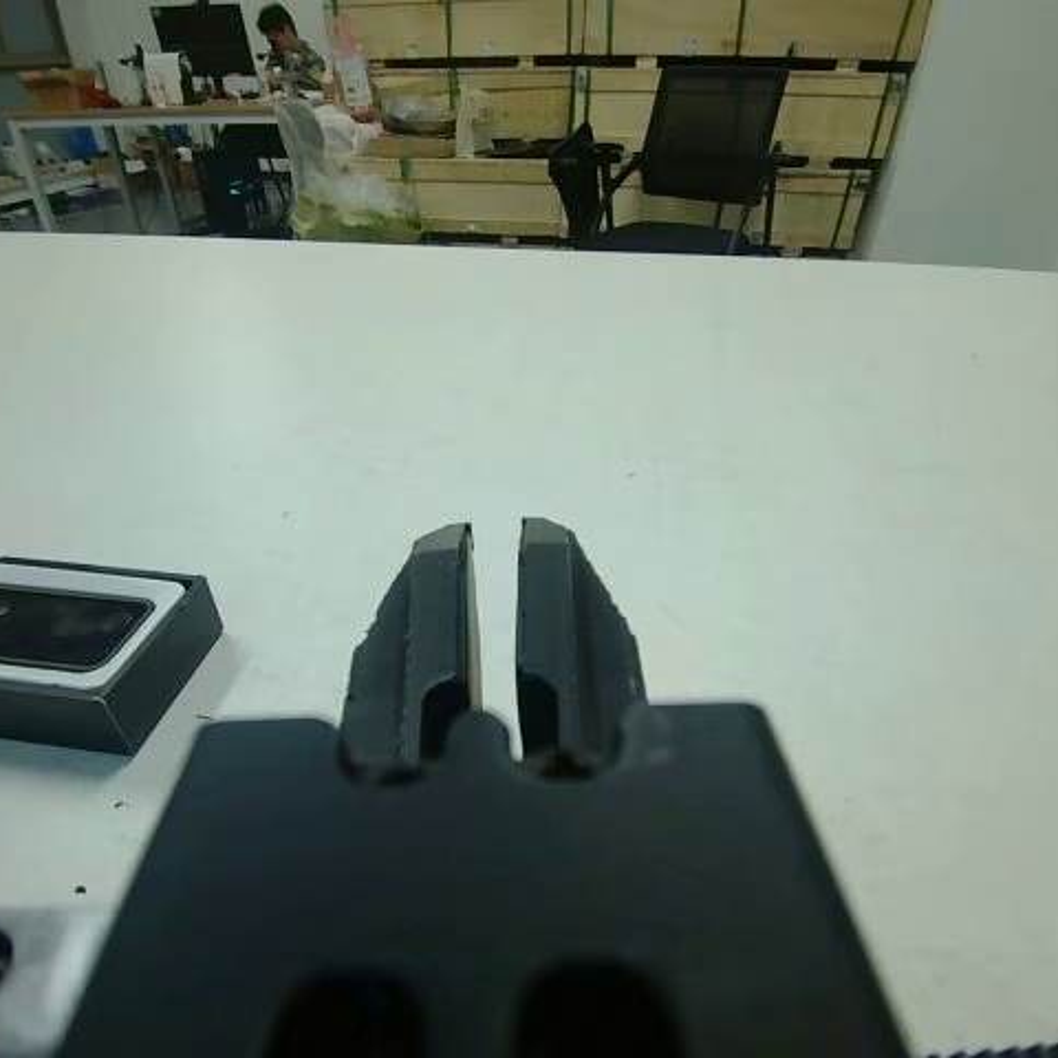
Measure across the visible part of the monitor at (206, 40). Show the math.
True size ≈ 44.7 cm
Edges: (159, 40), (247, 40)
Apparent size = 247 − 159 = 88 px
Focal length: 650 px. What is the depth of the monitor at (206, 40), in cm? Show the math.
Depth = focal length × true size ÷ apparent size = 650 × 44.7 ÷ 88 = 330.2 cm
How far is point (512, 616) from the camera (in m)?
0.199
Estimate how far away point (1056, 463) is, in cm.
28.3
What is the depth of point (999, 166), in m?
2.002
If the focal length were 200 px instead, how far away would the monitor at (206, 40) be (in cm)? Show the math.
Depth = focal length × true size ÷ apparent size = 200 × 44.7 ÷ 88 = 101.6 cm
